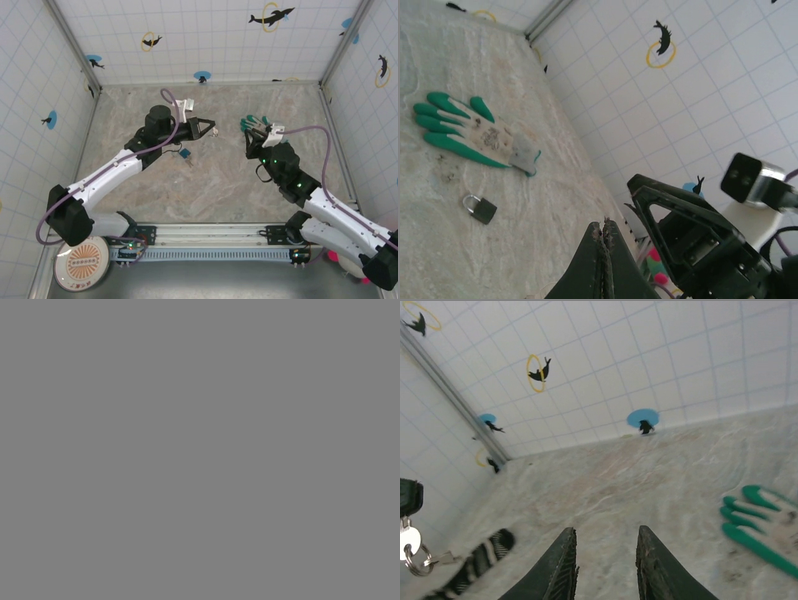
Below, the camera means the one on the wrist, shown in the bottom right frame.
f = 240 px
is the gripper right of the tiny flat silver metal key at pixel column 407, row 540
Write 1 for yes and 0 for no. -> 1
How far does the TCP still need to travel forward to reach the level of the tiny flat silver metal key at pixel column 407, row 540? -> 0.9 in
